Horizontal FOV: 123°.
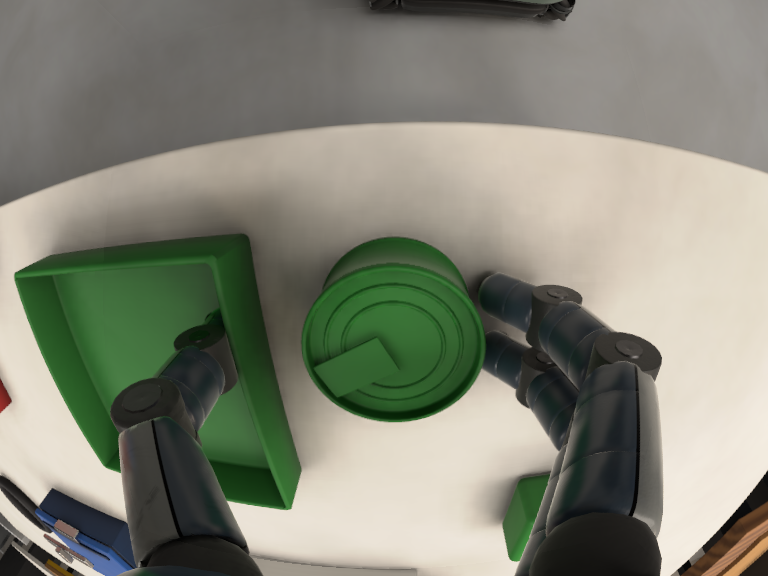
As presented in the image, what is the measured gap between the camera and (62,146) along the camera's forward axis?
0.798 m

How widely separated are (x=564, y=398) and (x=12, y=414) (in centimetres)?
44.4

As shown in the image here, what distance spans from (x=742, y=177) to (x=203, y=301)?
0.250 metres

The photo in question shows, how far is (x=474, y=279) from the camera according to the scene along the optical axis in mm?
128

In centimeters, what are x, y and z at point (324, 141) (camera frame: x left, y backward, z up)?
(2.0, -11.1, 4.9)

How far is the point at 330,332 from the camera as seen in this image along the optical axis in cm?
10.7

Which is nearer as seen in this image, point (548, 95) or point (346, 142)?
point (346, 142)

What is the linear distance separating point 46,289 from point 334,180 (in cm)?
16.4

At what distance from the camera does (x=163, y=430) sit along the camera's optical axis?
6.4 centimetres

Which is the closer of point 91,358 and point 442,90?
point 91,358

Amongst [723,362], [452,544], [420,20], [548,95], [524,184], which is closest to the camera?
[524,184]

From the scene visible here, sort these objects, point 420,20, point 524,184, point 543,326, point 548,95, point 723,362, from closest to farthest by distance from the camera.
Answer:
point 543,326 → point 524,184 → point 723,362 → point 420,20 → point 548,95

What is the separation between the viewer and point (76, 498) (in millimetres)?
245

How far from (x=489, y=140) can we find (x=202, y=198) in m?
0.105

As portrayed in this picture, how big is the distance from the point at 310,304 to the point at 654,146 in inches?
5.88

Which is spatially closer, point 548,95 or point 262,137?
point 262,137

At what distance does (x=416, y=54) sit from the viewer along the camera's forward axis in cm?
71.7

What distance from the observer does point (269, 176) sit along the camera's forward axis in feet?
0.381

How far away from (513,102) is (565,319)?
847mm

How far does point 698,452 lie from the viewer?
17.1 centimetres

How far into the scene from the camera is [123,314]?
0.138 metres

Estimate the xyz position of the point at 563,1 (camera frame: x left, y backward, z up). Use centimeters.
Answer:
(-39.8, -54.2, 63.5)

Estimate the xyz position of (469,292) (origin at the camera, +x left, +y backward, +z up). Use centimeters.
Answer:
(-3.2, -13.0, -0.2)
